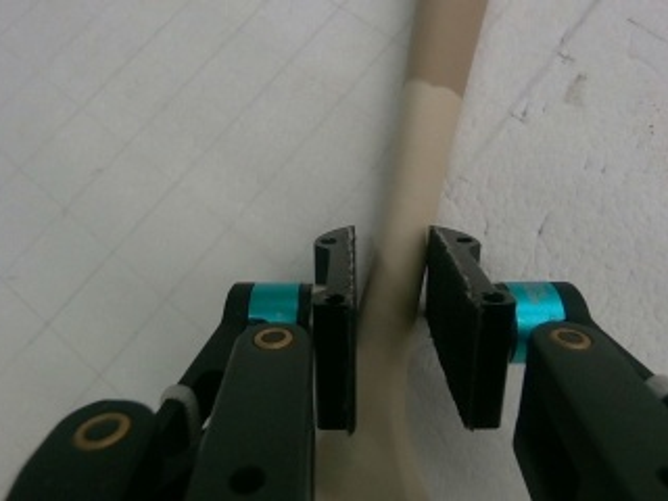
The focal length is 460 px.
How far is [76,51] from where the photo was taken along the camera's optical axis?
0.136 meters

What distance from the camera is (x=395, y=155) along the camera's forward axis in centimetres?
11.7

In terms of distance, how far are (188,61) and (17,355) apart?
9.1 cm

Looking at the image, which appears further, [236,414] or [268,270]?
[268,270]

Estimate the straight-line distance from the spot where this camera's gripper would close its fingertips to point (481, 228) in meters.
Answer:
0.028

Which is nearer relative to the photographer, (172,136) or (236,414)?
(236,414)

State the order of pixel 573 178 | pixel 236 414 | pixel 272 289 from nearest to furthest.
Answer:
pixel 236 414, pixel 272 289, pixel 573 178

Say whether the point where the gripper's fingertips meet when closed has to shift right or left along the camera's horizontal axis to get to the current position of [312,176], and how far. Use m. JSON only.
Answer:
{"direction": "left", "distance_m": 0.018}

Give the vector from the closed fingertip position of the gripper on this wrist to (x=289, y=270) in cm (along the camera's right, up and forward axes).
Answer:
(-2.3, 0.1, 0.2)

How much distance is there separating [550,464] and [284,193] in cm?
8.5

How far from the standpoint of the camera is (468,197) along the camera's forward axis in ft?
0.379

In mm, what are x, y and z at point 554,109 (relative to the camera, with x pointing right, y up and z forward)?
(59, 38, 120)

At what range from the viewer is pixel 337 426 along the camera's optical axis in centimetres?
7.6

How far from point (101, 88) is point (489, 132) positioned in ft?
0.363

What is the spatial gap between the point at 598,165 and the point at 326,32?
83 millimetres

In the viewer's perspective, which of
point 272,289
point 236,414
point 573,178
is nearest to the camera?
point 236,414

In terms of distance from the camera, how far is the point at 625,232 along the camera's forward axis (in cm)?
11.0

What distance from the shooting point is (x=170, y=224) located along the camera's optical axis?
0.120m

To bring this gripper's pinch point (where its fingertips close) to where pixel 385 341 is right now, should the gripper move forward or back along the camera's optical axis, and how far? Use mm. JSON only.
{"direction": "back", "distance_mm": 20}

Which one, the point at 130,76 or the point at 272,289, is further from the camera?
the point at 130,76

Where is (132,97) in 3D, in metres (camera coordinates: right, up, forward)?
(-0.058, 0.044, 0.131)

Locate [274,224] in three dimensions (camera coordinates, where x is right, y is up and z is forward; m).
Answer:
(-0.015, 0.007, 0.118)

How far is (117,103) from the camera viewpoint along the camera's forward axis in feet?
0.429

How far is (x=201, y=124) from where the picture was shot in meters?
0.127

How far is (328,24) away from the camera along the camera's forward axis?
0.433ft

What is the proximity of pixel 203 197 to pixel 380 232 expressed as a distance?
0.168 ft
